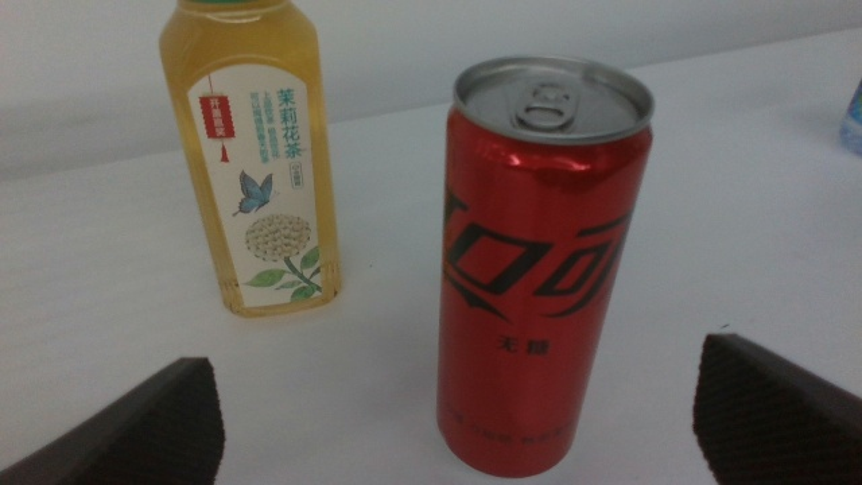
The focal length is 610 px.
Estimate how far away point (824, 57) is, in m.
0.602
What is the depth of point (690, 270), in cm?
34.4
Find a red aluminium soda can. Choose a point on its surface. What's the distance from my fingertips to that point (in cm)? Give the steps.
Where the fingertips would meet: pixel (456, 391), depth ≈ 11.9 cm
Red aluminium soda can: pixel (548, 135), depth ≈ 14.7 cm
Forward = object depth - fingertip depth = 14.7 - 11.9 = 2.8 cm
Right of the fingertips ≈ 2.3 cm
Down from the fingertips ≈ -5.5 cm
Total distance = √(forward² + right² + down²) = √(2.8² + 2.3² + (-5.5)²) = 6.6 cm
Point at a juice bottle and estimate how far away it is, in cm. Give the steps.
Position in the image: (237, 45)
Edge pixels: (187, 161), (326, 147)
Apparent size = √((326 - 187)² + (161 - 147)²) = 140 px
Real size ≈ 5.5 cm
Depth = focal length · real size / apparent size = 610 · 5.5 / 140 = 24.0 cm
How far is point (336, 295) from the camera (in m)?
0.319
